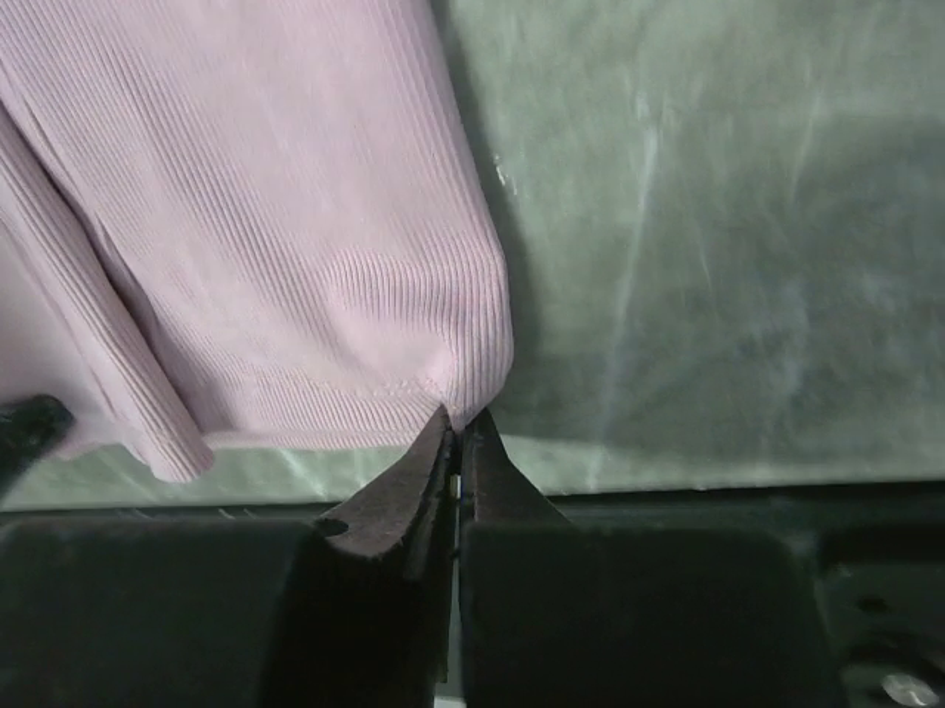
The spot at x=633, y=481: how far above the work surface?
Relative to the work surface, the height of the spot at x=633, y=481 is 0.0 inches.
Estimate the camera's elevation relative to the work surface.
The lens's height over the work surface is 4.2 inches.
